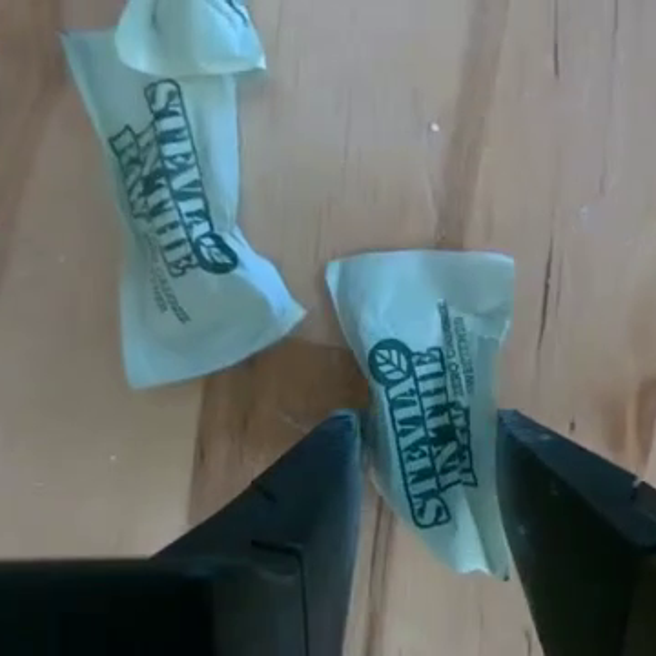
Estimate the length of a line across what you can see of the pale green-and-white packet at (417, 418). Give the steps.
Physical size ~ 5.0 cm
Endpoints: (416, 531), (420, 253)
Apparent size = sqrt((420 - 416)**2 + (531 - 253)**2) = 278 px
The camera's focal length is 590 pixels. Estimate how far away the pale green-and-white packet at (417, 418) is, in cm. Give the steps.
Distance = focal length * physical size / apparent size = 590 * 5.0 / 278 = 10.6 cm
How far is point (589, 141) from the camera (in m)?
0.105
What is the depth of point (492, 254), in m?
0.107
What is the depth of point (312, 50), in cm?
10.1
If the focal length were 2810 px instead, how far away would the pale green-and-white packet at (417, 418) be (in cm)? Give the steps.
Distance = focal length * physical size / apparent size = 2810 * 5.0 / 278 = 50.5 cm
